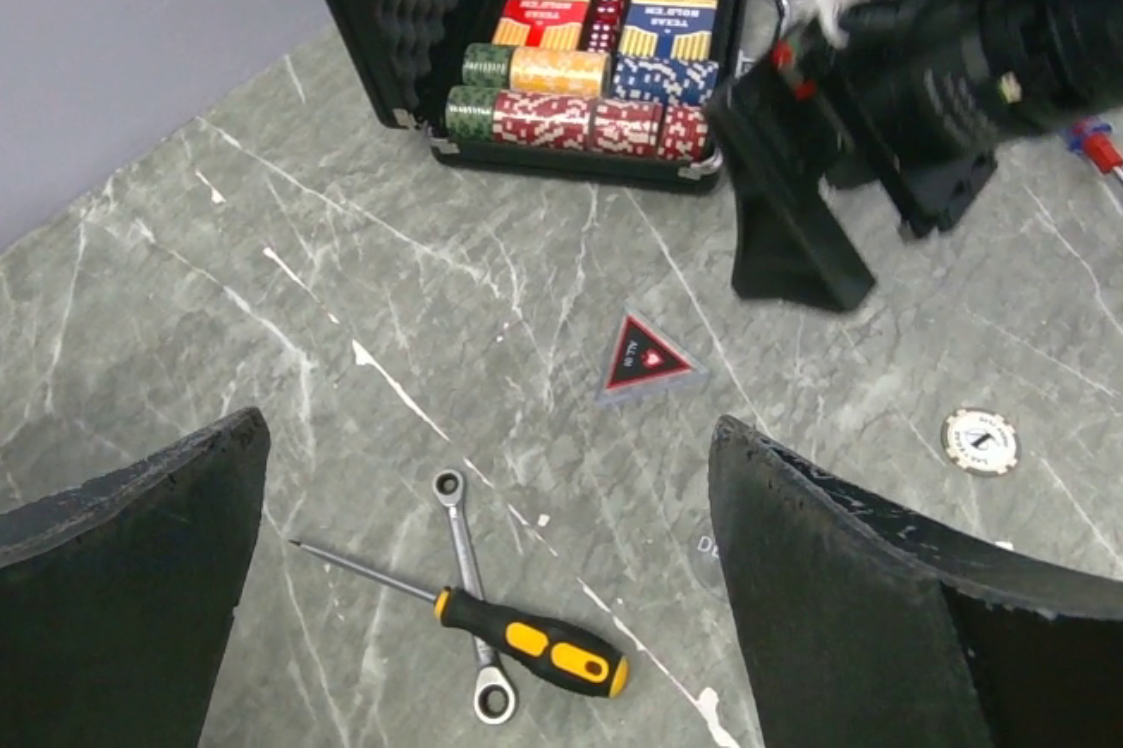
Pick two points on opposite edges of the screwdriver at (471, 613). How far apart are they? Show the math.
Real span ≈ 18.3 cm
Edges: (328, 550), (625, 682)
Span in pixels = √((625 - 328)² + (682 - 550)²) = 325 px
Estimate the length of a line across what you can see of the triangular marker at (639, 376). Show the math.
Real span ≈ 4.9 cm
Edges: (621, 400), (669, 339)
Span in pixels = √((669 - 621)² + (400 - 339)²) = 78 px
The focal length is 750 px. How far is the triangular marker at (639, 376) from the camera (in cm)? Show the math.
Distance = focal length · real span / span in pixels = 750 · 4.9 / 78 = 47.1 cm
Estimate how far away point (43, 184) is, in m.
0.571
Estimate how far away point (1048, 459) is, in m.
0.405
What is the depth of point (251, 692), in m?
0.402
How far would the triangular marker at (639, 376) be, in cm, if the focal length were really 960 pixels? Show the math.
Distance = focal length · real span / span in pixels = 960 · 4.9 / 78 = 60.3 cm
